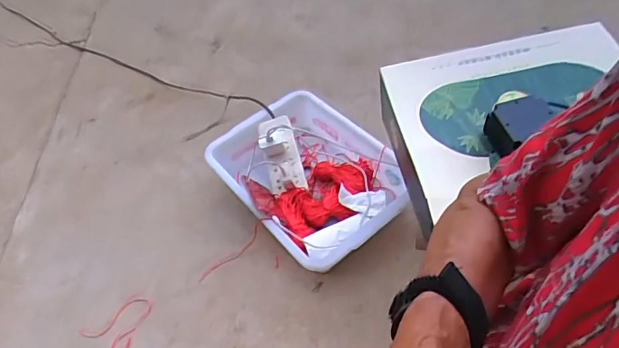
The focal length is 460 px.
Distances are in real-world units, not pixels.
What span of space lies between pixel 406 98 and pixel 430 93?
0.038 m

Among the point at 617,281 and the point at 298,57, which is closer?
the point at 617,281

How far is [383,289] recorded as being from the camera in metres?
0.894

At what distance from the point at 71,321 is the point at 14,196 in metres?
0.507

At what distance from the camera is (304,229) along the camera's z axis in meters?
0.941

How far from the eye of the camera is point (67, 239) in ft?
3.741

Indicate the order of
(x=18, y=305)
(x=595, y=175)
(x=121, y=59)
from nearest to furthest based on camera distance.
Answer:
(x=595, y=175) < (x=18, y=305) < (x=121, y=59)

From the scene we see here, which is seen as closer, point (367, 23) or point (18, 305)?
point (18, 305)

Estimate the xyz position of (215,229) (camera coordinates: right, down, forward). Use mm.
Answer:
(-208, 123, 1019)

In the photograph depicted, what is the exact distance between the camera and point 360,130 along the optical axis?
1024 millimetres

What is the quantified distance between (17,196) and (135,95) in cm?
43.3

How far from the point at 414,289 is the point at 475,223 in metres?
0.080

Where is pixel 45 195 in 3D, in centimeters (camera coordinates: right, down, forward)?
(-68.3, 5.4, 119.5)

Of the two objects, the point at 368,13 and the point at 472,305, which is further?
the point at 368,13

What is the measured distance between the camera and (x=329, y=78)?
52.06 inches

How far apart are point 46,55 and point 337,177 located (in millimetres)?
1215

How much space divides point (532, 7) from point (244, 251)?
3.508 feet

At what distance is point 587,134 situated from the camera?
274 millimetres

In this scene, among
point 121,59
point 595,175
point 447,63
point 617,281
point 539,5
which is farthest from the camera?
point 121,59

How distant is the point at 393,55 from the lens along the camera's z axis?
1365 mm

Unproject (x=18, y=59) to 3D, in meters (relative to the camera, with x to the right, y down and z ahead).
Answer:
(-1.008, -0.398, 1.601)

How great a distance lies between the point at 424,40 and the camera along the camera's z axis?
1358mm

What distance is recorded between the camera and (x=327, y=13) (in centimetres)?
126.0
